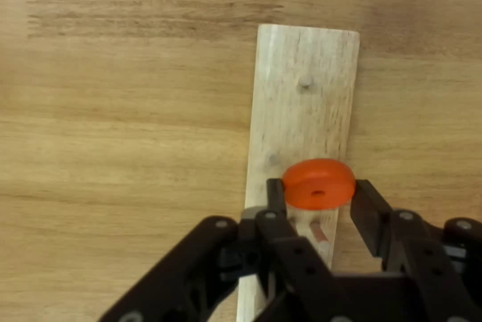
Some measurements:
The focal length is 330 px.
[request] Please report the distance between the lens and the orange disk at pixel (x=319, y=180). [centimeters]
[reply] 15.2 cm
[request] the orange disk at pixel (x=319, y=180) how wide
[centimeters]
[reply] 3.4 cm
